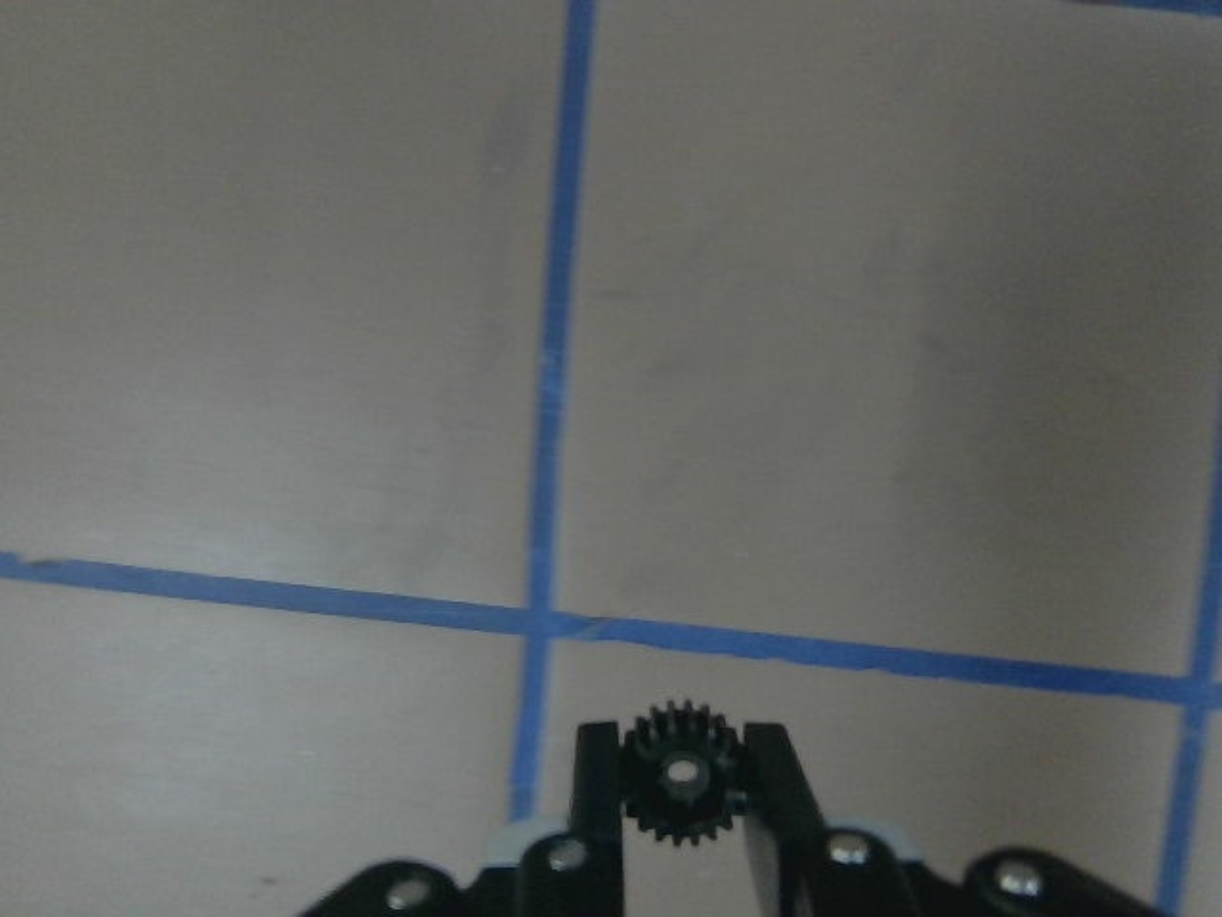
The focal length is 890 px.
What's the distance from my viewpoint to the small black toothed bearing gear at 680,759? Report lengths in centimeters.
The camera is 14.4 centimeters from the small black toothed bearing gear at 680,759.

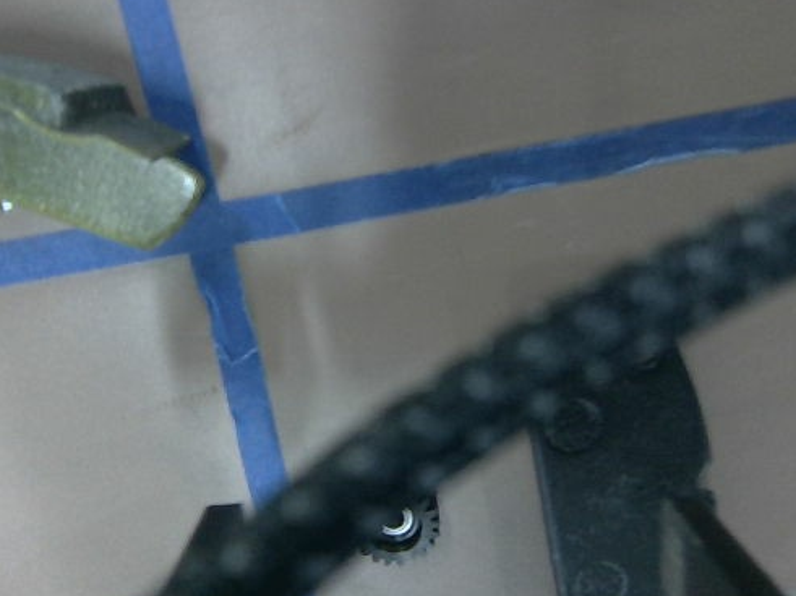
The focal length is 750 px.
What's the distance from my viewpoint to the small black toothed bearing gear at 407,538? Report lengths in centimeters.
The camera is 19.0 centimeters from the small black toothed bearing gear at 407,538.

